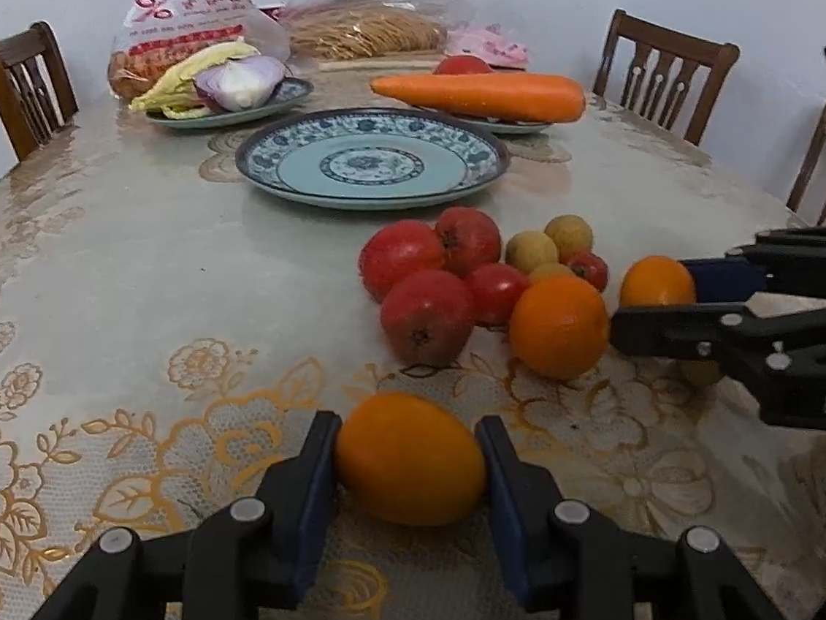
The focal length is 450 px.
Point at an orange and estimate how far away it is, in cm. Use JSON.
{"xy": [411, 459], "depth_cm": 9.2}
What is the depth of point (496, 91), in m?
0.34
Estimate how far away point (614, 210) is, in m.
0.27
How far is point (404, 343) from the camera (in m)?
0.14
